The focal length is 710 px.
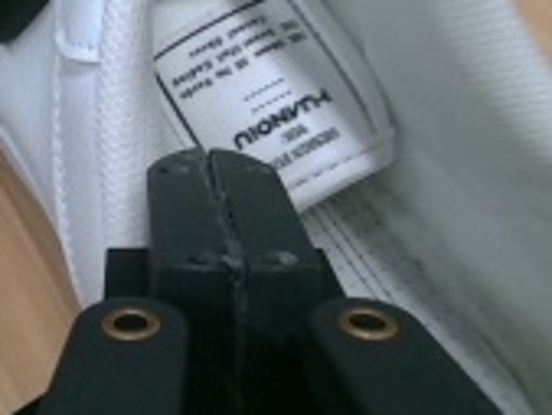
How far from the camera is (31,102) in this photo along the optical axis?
6.12 inches

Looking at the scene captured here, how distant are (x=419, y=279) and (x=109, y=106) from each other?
0.266 ft

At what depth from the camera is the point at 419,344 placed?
7.3 centimetres

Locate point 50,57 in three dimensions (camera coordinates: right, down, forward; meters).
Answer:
(-0.050, -0.033, 0.150)

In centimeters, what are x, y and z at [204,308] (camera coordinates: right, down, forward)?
(-0.8, 1.1, 8.1)

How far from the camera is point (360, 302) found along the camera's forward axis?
0.079 m

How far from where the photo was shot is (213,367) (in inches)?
3.19

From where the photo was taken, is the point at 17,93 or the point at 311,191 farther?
the point at 17,93

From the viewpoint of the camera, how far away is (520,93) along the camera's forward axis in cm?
11.9

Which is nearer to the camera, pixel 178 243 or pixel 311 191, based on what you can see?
pixel 178 243

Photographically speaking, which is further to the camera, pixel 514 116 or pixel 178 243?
pixel 514 116

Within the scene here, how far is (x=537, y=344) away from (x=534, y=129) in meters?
0.045

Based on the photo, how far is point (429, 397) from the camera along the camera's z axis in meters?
0.065

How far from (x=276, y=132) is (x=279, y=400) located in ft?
0.227

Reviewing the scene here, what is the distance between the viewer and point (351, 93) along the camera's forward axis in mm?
148

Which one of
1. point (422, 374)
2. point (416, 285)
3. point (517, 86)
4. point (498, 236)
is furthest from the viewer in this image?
point (416, 285)

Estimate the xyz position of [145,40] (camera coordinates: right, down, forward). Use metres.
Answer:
(-0.024, -0.031, 0.129)

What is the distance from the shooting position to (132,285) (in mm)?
87

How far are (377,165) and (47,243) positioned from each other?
0.324 feet

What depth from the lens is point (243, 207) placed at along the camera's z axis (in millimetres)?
93

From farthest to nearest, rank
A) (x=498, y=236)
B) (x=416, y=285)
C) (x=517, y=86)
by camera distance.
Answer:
1. (x=416, y=285)
2. (x=498, y=236)
3. (x=517, y=86)

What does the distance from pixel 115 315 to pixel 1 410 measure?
120mm

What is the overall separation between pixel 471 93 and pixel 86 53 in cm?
6.9
